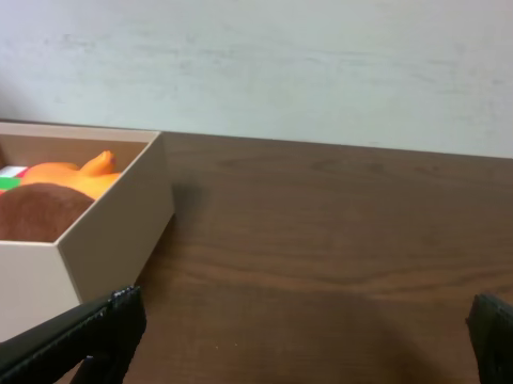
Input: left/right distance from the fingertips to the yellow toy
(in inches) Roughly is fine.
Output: Should be 8 in to the left.
